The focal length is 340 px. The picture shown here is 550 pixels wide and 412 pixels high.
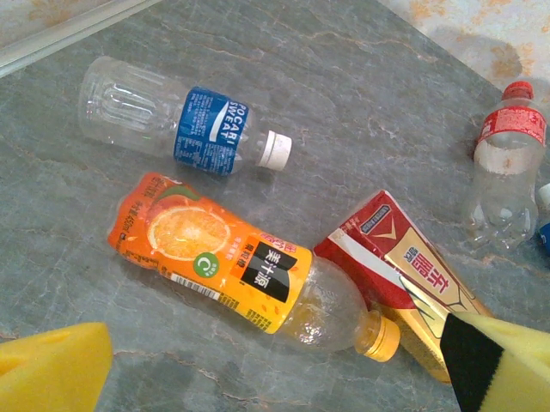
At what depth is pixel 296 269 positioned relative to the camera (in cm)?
21.4

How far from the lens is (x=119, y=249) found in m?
0.210

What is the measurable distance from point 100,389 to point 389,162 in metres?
0.336

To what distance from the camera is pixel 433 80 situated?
448mm

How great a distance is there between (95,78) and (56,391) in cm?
22.4

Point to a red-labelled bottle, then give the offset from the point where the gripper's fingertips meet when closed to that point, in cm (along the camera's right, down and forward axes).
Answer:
[506, 163], offset (25.3, -8.1, 26.7)

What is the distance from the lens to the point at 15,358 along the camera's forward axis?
0.072 m

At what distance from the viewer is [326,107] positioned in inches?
14.64

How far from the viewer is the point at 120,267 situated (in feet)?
0.807

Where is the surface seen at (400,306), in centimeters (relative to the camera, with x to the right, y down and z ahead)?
(9.1, 7.0, 23.5)

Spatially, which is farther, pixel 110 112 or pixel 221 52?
pixel 221 52

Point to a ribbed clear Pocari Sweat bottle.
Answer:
(172, 124)

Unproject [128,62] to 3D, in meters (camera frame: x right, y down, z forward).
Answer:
(-0.139, -0.142, 0.328)

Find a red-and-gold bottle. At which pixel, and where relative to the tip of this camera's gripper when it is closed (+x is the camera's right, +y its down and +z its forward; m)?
(412,292), offset (0.096, 0.024, 0.136)

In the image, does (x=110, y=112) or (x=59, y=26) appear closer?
(x=110, y=112)

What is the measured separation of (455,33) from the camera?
46.9 centimetres

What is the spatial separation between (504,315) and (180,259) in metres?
0.305

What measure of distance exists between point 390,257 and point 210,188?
0.511 feet

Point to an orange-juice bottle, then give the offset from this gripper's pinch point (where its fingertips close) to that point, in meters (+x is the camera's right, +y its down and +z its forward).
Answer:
(241, 270), offset (-0.020, 0.005, 0.116)

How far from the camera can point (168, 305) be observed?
0.799ft

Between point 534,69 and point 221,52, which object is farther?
point 534,69
